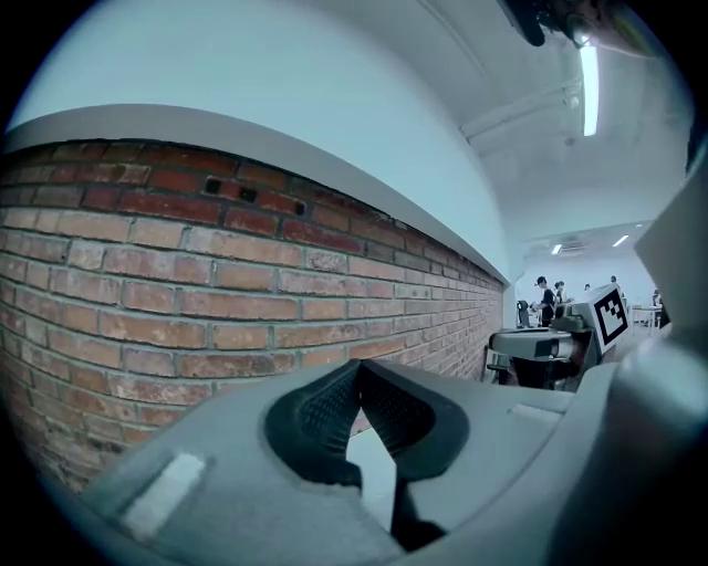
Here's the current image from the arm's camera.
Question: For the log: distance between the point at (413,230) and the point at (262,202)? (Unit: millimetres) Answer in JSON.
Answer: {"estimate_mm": 534}

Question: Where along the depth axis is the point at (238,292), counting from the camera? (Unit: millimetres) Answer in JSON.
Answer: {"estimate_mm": 280}

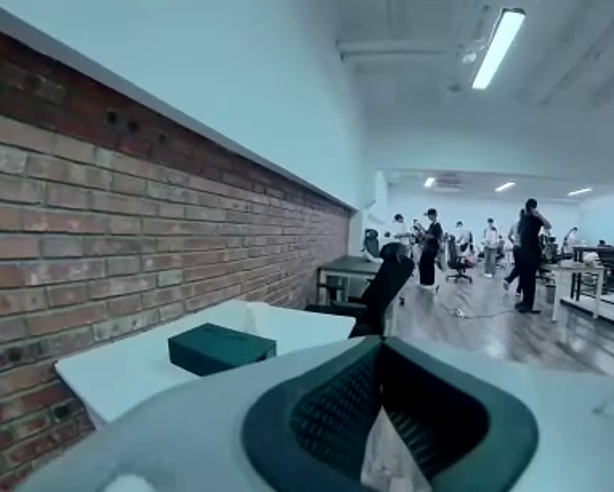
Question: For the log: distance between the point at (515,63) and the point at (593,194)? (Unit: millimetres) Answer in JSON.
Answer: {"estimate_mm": 3877}

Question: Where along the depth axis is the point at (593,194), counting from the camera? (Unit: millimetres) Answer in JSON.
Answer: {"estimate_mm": 2754}

